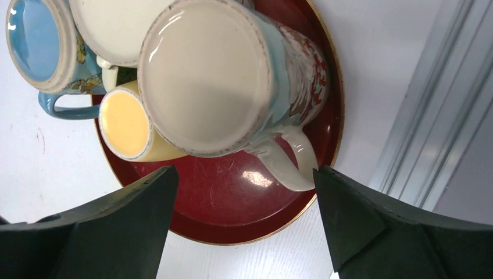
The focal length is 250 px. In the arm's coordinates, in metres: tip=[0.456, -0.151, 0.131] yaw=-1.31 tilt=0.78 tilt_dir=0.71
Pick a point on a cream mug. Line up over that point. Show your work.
Cream mug: pixel (132, 139)
Where the gripper would land: (257, 162)
Offset right in the picture: about -0.096 m
Offset up in the picture: about 0.011 m
Picture right, in the arm's axes = (cos(yaw), sin(yaw)) = (cos(-1.31), sin(-1.31)) = (0.258, -0.966)
Picture up, in the arm's axes = (-sin(yaw), cos(yaw)) = (0.966, 0.258)
Move = offset right * picture right + offset up * picture up = -0.096 * (0.258, -0.966) + 0.011 * (0.966, 0.258) = (-0.014, 0.096) m
Goal = tip + move = (0.456, -0.151) + (-0.014, 0.096) = (0.442, -0.055) m
Distance to move = sqrt((-0.014)^2 + 0.096^2) = 0.097 m
Lined up before the move (within 0.02 m)? 0.097 >= 0.02, so no
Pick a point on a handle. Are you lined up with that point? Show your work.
Handle: pixel (296, 179)
Where the gripper would land: (257, 162)
Offset right in the picture: about 0.023 m
Offset up in the picture: about -0.014 m
Picture right, in the arm's axes = (cos(yaw), sin(yaw)) = (cos(-1.31), sin(-1.31)) = (0.258, -0.966)
Picture up, in the arm's axes = (-sin(yaw), cos(yaw)) = (0.966, 0.258)
Move = offset right * picture right + offset up * picture up = 0.023 * (0.258, -0.966) + (-0.014) * (0.966, 0.258) = (-0.008, -0.026) m
Goal = tip + move = (0.456, -0.151) + (-0.008, -0.026) = (0.448, -0.177) m
Distance to move = sqrt((-0.008)^2 + (-0.026)^2) = 0.027 m
Lined up (within 0.02 m)? 0.027 >= 0.02, so no
